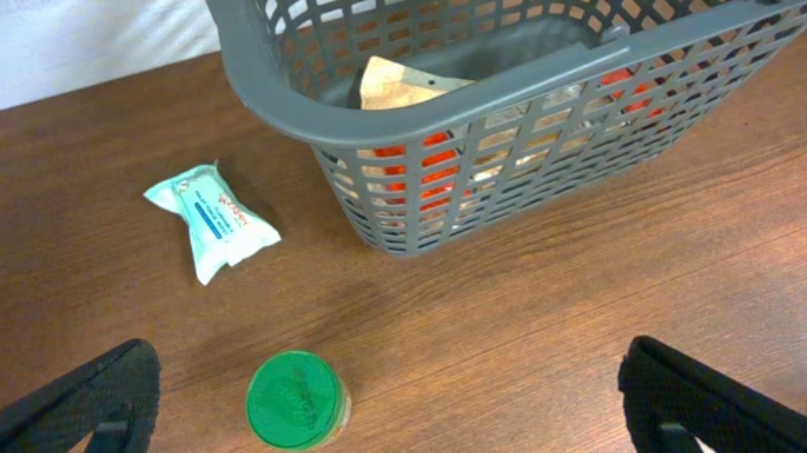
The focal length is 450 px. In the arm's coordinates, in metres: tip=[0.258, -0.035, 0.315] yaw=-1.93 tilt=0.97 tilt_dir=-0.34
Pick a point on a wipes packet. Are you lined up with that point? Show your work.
Wipes packet: at (231, 234)
Going straight down, the gripper lands at: (413, 433)
Error right in the picture ≈ -0.178 m
Error up in the picture ≈ 0.172 m
Picture right, in the arm's axes = (cos(yaw), sin(yaw)) = (cos(-1.93), sin(-1.93)) = (-0.352, -0.936)
Picture up, in the arm's axes = (-sin(yaw), cos(yaw)) = (0.936, -0.352)
Move = error right × picture right + error up × picture up = -0.178 × (-0.352, -0.936) + 0.172 × (0.936, -0.352) = (0.224, 0.106) m
Target = tip + move = (0.258, -0.035) + (0.224, 0.106) = (0.482, 0.071) m
Length of the move = √(0.224² + 0.106²) = 0.248 m
Lined up (within 0.02 m)? 0.248 ≥ 0.02, so no
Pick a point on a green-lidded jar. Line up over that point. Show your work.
Green-lidded jar: at (299, 403)
Going straight down, the gripper lands at: (413, 433)
Error right in the picture ≈ -0.079 m
Error up in the picture ≈ 0.015 m
Picture right, in the arm's axes = (cos(yaw), sin(yaw)) = (cos(-1.93), sin(-1.93)) = (-0.352, -0.936)
Picture up, in the arm's axes = (-sin(yaw), cos(yaw)) = (0.936, -0.352)
Move = error right × picture right + error up × picture up = -0.079 × (-0.352, -0.936) + 0.015 × (0.936, -0.352) = (0.042, 0.069) m
Target = tip + move = (0.258, -0.035) + (0.042, 0.069) = (0.300, 0.034) m
Length of the move = √(0.042² + 0.069²) = 0.081 m
Lined up to begin with (within 0.02 m)? 0.081 ≥ 0.02, so no
